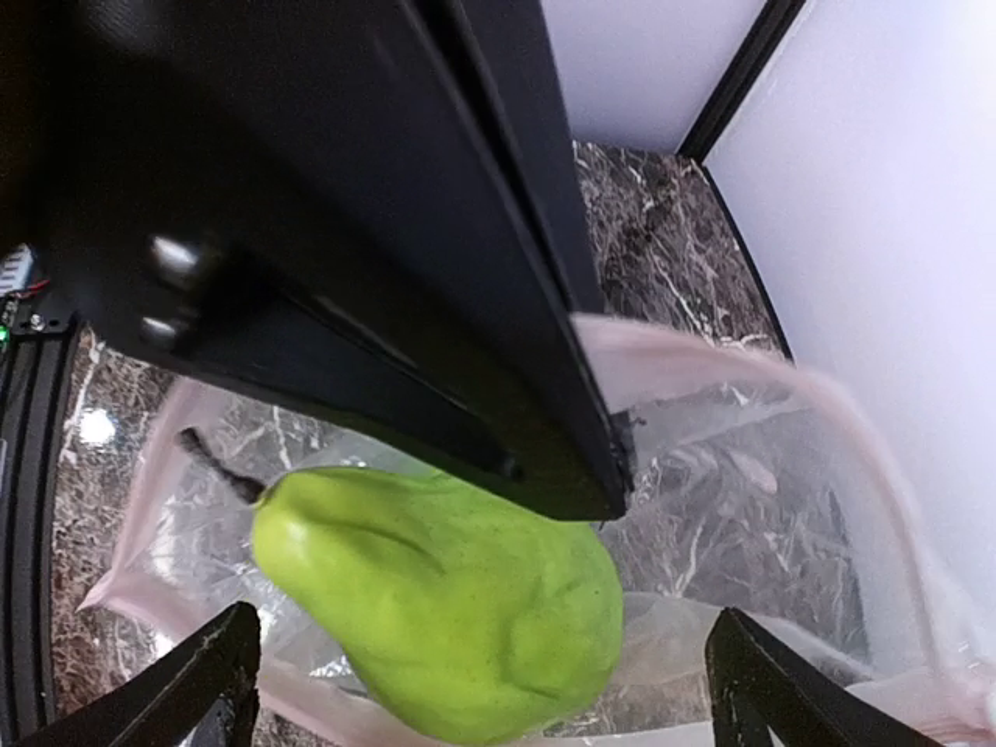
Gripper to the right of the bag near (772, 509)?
no
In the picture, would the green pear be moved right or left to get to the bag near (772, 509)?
right
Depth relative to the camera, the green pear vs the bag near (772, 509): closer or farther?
closer
